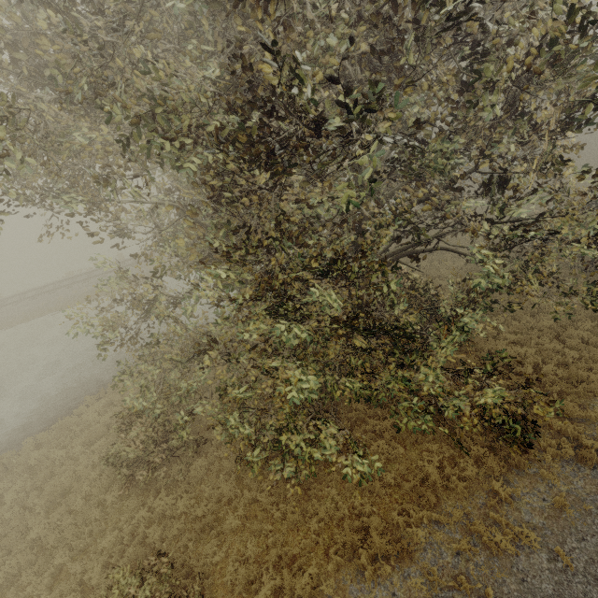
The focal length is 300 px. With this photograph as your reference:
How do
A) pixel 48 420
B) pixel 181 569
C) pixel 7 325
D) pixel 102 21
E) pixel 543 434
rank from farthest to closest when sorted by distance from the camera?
pixel 7 325 → pixel 48 420 → pixel 543 434 → pixel 181 569 → pixel 102 21

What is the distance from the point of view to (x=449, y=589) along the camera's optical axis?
24.4 feet

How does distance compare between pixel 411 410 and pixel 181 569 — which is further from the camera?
pixel 181 569

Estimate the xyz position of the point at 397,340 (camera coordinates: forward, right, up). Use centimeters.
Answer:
(868, 286, -121)

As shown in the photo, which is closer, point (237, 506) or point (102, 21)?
point (102, 21)

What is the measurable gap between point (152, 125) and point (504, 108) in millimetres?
6579

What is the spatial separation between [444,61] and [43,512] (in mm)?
17703

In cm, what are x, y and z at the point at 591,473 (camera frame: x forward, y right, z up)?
(881, 863, -514)

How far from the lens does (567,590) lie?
706 cm

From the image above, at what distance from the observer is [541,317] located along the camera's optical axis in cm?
1402

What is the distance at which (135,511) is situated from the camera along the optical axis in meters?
10.3

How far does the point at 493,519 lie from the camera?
8.38m

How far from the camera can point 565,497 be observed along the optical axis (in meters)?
8.48

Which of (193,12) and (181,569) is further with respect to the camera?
(181,569)

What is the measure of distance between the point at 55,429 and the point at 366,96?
57.2 ft

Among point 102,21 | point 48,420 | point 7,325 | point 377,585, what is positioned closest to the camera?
point 102,21

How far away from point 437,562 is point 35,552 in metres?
12.8

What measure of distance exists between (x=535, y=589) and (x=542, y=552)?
868 millimetres

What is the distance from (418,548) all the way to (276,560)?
3.94 metres

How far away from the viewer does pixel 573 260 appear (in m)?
6.57

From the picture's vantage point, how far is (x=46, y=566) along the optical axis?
30.7 feet

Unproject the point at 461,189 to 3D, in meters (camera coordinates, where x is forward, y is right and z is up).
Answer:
(6.57, 3.56, 2.41)
